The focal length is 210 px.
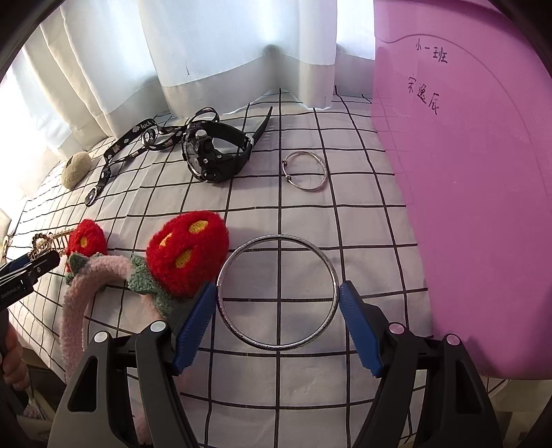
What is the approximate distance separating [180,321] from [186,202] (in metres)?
0.143

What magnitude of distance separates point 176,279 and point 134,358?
0.224 ft

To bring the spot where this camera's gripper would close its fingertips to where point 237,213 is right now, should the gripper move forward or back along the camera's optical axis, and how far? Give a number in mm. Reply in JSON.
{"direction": "forward", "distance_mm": 52}

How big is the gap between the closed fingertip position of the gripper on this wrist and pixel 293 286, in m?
0.021

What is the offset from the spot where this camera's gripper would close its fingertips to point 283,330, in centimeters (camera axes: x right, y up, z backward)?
(0.3, -2.8, -0.4)

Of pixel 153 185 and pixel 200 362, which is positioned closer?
pixel 200 362

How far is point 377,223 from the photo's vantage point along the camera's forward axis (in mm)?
165

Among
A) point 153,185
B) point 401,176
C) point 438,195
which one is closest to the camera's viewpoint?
point 438,195

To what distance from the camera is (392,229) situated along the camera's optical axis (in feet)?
0.529

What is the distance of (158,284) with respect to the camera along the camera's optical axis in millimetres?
122

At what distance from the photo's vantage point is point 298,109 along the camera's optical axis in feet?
0.840

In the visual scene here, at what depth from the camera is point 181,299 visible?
133mm

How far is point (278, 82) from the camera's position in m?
0.282

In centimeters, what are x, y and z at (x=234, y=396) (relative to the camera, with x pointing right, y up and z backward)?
(-2.9, -11.0, -11.1)

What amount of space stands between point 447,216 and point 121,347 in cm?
18.2

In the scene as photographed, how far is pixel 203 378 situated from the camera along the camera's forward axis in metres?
0.118

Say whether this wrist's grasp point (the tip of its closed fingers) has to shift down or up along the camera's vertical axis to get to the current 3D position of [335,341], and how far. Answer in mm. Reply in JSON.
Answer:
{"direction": "down", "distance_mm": 36}

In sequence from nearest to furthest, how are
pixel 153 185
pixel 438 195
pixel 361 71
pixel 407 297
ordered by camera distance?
pixel 438 195 < pixel 407 297 < pixel 153 185 < pixel 361 71

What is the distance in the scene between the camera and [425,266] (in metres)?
0.136

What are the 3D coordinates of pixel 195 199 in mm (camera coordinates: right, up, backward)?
(-79, 34, -193)

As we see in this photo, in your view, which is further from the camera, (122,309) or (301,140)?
(301,140)

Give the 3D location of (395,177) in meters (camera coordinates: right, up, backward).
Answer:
(0.119, 0.057, -0.186)

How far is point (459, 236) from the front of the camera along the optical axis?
0.286 feet

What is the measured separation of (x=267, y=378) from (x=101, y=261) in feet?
0.518

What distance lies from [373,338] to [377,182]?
0.159 m

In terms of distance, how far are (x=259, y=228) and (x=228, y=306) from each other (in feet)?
0.217
